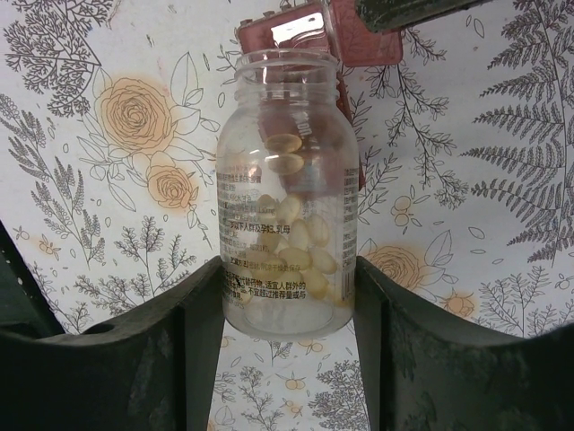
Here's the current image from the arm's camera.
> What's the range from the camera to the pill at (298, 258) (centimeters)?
Approximately 11.1 cm
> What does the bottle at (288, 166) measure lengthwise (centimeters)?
Approximately 9.2 cm
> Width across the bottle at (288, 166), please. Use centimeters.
Approximately 4.6 cm
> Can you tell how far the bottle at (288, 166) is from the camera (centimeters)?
Approximately 10.7 cm
